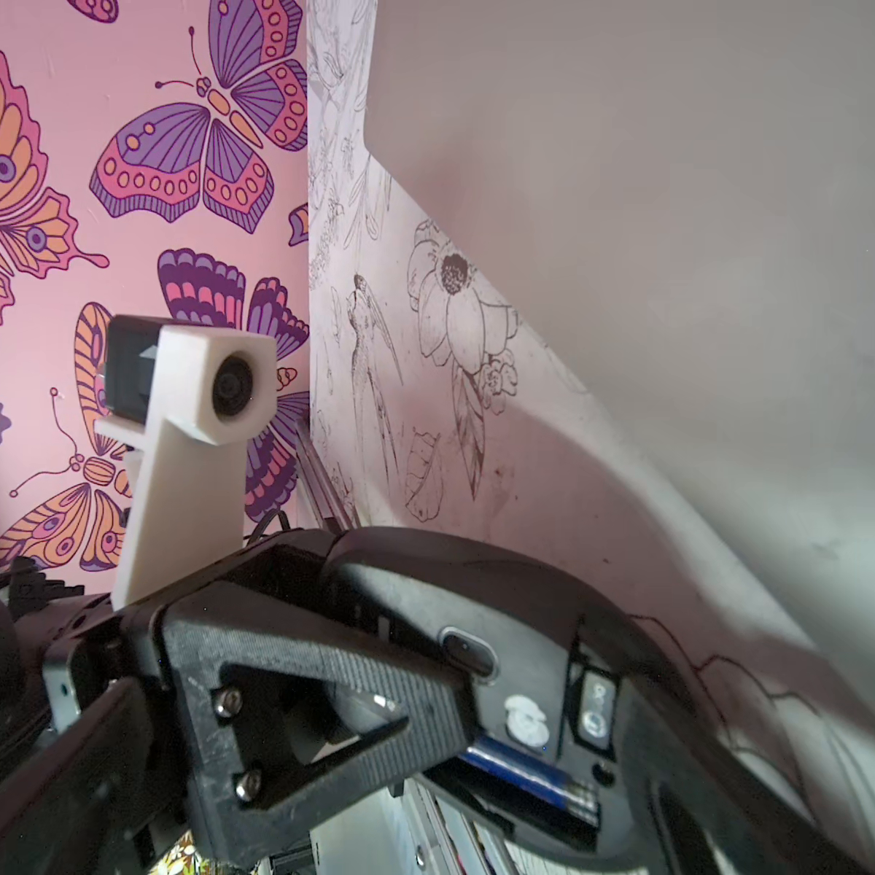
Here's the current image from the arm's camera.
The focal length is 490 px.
1. Which side of the fingers is the blue battery at (523, 771) on, and how far over? Measure in cm. Just the number. Use signs: + is right.
3.1
2. After going 4 centimetres forward, am I still short of the black mouse at (523, 607)? Return a boolean.
False
3. How should I move — left/right, up/down — so the gripper aims at the black mouse at (523, 607)? Measure in cm. Just the number. Use signs: + is right and up.
[3.1, 0.7]
4. Figure out if the end effector must move up or down in its own image frame to point at the blue battery at (523, 771).
down
5. From this vantage point, how far off is the blue battery at (523, 771)? Measure in cm. Just the number.
10.9
